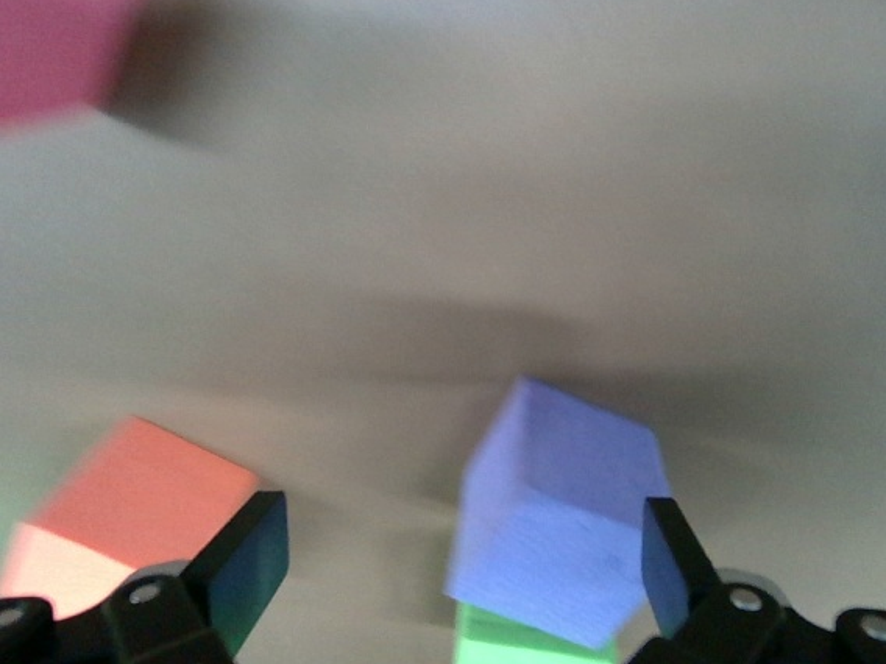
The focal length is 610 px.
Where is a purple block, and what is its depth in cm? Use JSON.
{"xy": [563, 471], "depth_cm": 19.4}
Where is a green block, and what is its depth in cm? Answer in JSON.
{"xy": [490, 641], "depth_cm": 20.9}
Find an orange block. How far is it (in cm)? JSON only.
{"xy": [150, 494], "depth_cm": 23.8}
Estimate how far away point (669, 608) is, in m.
0.124
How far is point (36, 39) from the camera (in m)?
0.155
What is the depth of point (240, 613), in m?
0.124
